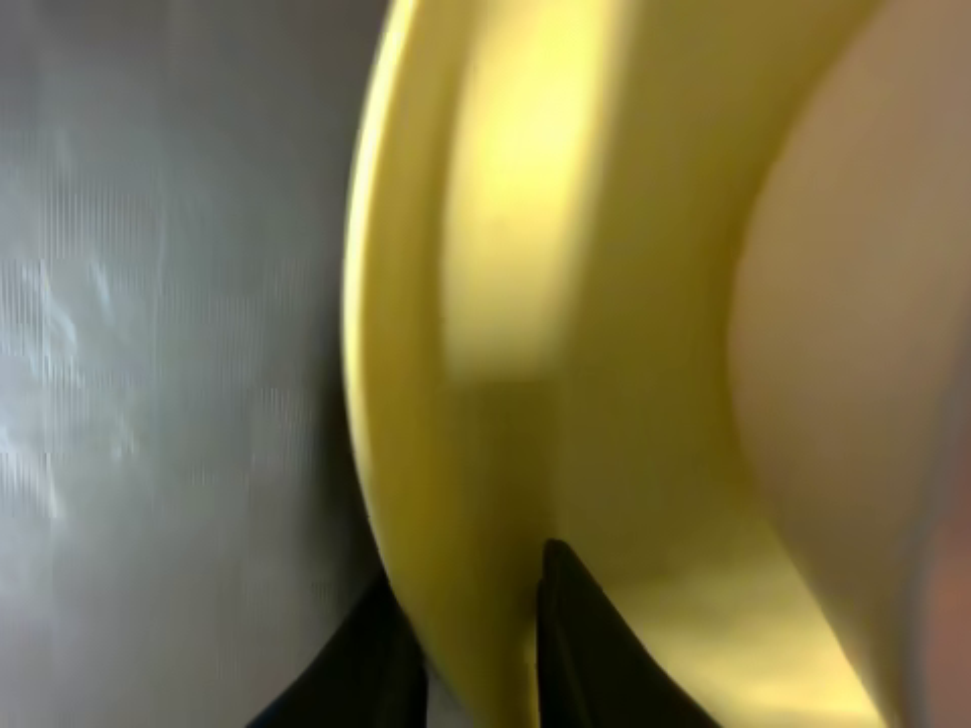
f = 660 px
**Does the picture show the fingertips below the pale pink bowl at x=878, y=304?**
Yes.

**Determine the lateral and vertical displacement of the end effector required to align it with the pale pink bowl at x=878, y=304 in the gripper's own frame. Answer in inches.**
Right 2.2 inches; up 1.6 inches.

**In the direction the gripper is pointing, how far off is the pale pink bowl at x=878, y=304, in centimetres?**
About 1.2 centimetres.

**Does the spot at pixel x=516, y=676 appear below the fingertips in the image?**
Yes.

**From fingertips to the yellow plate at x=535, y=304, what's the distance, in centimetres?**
About 4.4 centimetres.

